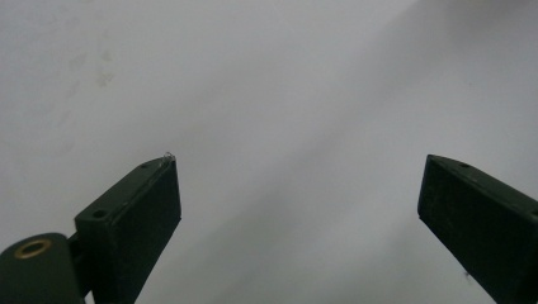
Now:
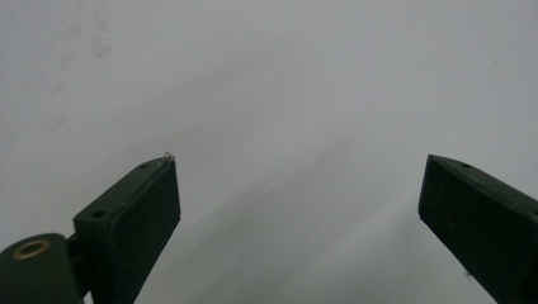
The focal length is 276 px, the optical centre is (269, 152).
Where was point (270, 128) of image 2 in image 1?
[262, 150]
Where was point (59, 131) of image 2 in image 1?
[66, 156]
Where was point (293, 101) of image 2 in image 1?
[283, 124]
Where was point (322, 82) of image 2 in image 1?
[310, 106]
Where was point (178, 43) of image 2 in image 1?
[176, 71]
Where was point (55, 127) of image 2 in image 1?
[63, 152]
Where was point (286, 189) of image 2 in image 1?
[276, 207]
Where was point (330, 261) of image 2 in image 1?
[317, 274]
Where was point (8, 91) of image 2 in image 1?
[19, 119]
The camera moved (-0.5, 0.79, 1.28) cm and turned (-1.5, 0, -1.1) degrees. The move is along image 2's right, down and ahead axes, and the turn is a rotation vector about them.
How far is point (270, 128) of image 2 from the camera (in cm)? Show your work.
Match in image 1: (262, 150)
Lens distortion: small
Without the rotation = (262, 150) rotated by (1.5, 0, 1.1) degrees = (262, 143)
Shift in y = 143 - 128 = 15 px
Pixels from centre = 143 - 152 = -9 px
Depth = (focal length · move down - pixels from centre · move ahead) / shift = (276 · 0.79 - (-9) · 1.28) / 15 = (218.04 - (-11.52)) / 15 = 229.56 / 15 = 15.3 cm
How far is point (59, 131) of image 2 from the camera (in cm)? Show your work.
Match in image 1: (66, 156)
Lens distortion: small
Without the rotation = (66, 156) rotated by (1.5, 0, 1.1) degrees = (66, 145)
Shift in y = 145 - 131 = 14 px
Pixels from centre = 145 - 152 = -7 px
Depth = (focal length · move down - pixels from centre · move ahead) / shift = (276 · 0.79 - (-7) · 1.28) / 14 = (218.04 - (-8.96)) / 14 = 227 / 14 = 16.2 cm
